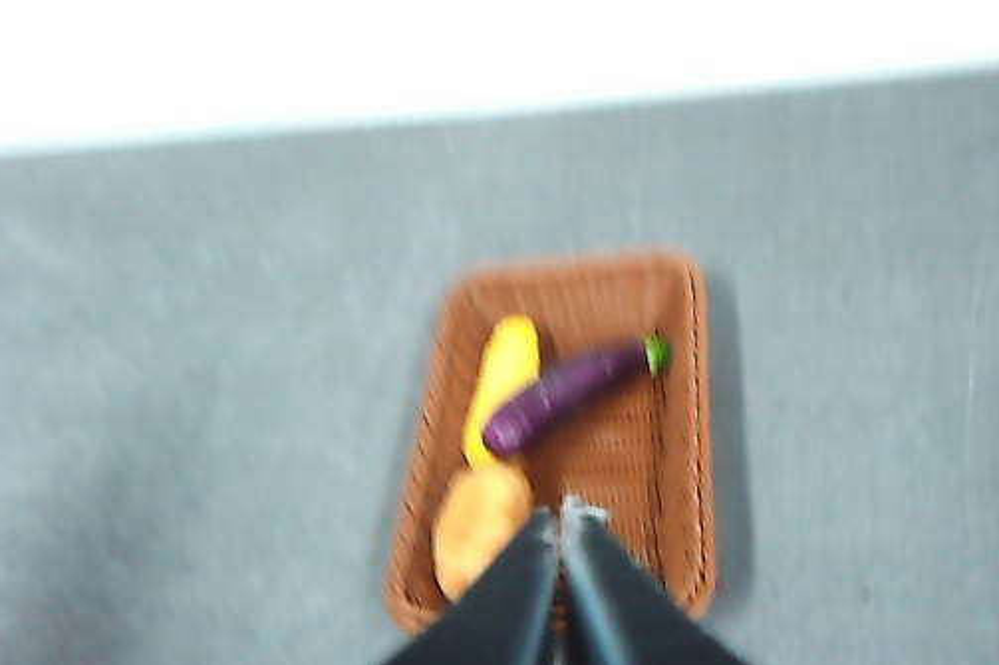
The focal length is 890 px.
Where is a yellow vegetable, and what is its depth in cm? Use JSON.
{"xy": [487, 503], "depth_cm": 52.8}
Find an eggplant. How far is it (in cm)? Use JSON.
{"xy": [576, 380], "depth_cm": 57.9}
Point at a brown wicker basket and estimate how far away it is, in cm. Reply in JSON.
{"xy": [632, 453], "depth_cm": 60.8}
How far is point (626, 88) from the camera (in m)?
0.874
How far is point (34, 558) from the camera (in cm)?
65.1
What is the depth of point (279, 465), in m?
0.666
